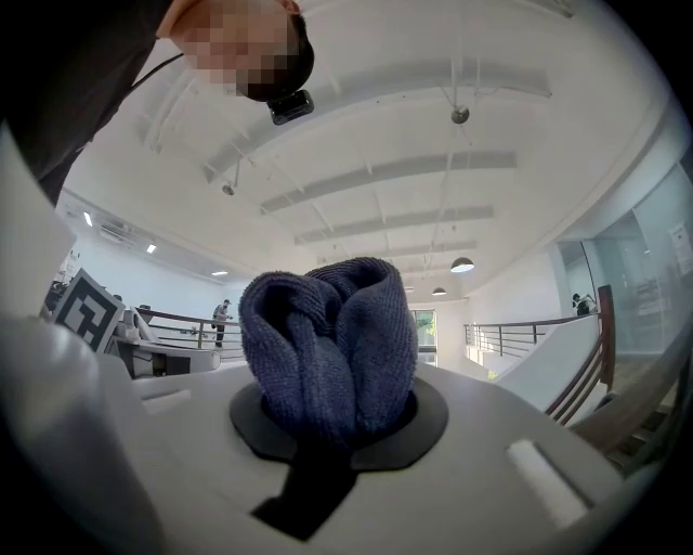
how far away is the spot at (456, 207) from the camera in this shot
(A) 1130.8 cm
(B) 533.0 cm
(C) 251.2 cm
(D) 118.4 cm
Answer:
C
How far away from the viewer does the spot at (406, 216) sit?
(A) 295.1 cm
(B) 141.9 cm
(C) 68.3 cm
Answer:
A
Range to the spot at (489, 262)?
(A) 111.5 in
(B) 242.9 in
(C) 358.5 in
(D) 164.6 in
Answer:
A
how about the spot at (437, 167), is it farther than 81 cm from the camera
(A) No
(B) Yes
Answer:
B
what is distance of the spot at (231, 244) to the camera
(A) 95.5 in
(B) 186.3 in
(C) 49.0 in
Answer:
A
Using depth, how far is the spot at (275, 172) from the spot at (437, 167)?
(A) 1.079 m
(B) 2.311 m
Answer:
B
